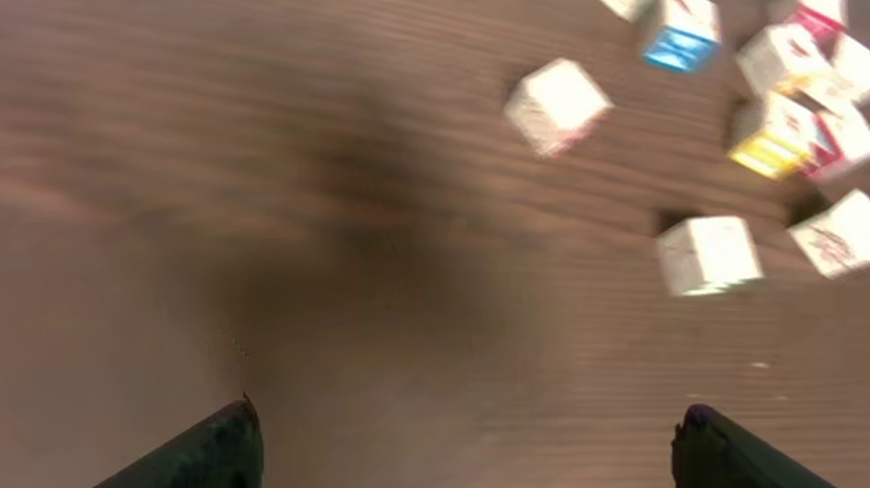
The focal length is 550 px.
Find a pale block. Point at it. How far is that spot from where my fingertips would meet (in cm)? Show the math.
Where the fingertips would meet: at (464, 433), depth ≈ 9.5 cm
Pale block: at (558, 103), depth ≈ 25.6 cm
Ahead = object depth - fingertip depth = 25.6 - 9.5 = 16.1 cm
Right of the fingertips ≈ 4.2 cm
Down from the fingertips ≈ -9.7 cm
Distance = √(ahead² + right² + down²) = √(16.1² + 4.2² + (-9.7)²) = 19.3 cm
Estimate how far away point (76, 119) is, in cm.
22.5
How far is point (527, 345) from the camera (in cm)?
24.2
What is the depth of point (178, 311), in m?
0.209
